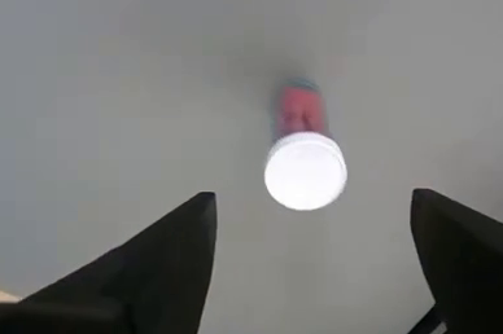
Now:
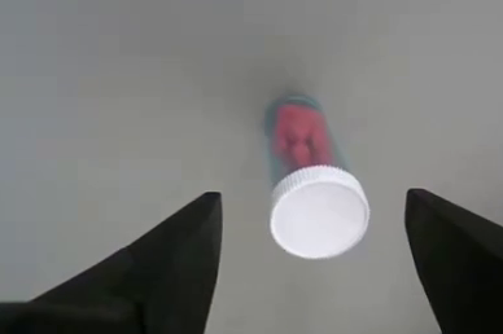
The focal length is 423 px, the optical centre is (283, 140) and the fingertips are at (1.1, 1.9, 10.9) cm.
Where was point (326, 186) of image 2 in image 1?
[311, 147]
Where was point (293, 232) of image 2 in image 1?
[284, 186]
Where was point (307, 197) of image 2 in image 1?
[295, 156]
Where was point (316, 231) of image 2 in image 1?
[304, 185]
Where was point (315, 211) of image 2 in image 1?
[302, 168]
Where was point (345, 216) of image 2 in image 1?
[327, 174]
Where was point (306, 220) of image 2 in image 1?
[295, 176]
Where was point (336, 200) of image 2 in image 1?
[319, 158]
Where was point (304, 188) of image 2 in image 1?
[292, 148]
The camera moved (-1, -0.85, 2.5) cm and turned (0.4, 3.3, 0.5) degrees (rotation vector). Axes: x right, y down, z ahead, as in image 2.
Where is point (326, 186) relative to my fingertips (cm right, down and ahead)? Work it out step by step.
In image 1: (311, 147)
Lens distortion: small
Without the rotation = (311, 147) rotated by (-0.4, -3.3, -0.5) degrees = (287, 150)
Disparity in x = 287 − 326 = -39 px
Pixels from centre = 287 − 283 = 4 px
Depth = (focal length × move right − pixels from centre × move ahead) ÷ disparity = (423 × (-1) − 4 × 2.5) ÷ (-39) = (-423 − 10) ÷ (-39) = -433 ÷ (-39) = 11.1 cm
Right of the camera = (x − centre x) × depth ÷ focal length = (326 − 283) × 11.1 ÷ 423 = 1.1 cm
Down from the camera = (y − centre y) × depth ÷ focal length = (186 − 140) × 11.1 ÷ 423 = 1.2 cm
Offset = (right, down, depth) − fingertips = (1.1, 1.2, 11.1) − (1.1, 1.9, 10.9) = (0.0, -0.7, 0.2) cm
Between the fingers? yes
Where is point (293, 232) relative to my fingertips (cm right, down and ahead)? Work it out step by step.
In image 1: (284, 186)
Lens distortion: small
Without the rotation = (284, 186) rotated by (-0.4, -3.3, -0.5) degrees = (260, 189)
Disparity in y = 189 − 232 = -43 px
Pixels from centre = 189 − 140 = 49 px
Depth = (focal length × move down − pixels from centre × move ahead) ÷ disparity = (423 × (-0.85) − 49 × 2.5) ÷ (-43) = (-359.55 − 122.5) ÷ (-43) = -482.05 ÷ (-43) = 11.2 cm
Right of the camera = (x − centre x) × depth ÷ focal length = (293 − 283) × 11.2 ÷ 423 = 0.3 cm
Down from the camera = (y − centre y) × depth ÷ focal length = (232 − 140) × 11.2 ÷ 423 = 2.4 cm
Offset = (right, down, depth) − fingertips = (0.3, 2.4, 11.2) − (1.1, 1.9, 10.9) = (-0.8, 0.5, 0.3) cm
Between the fingers? yes
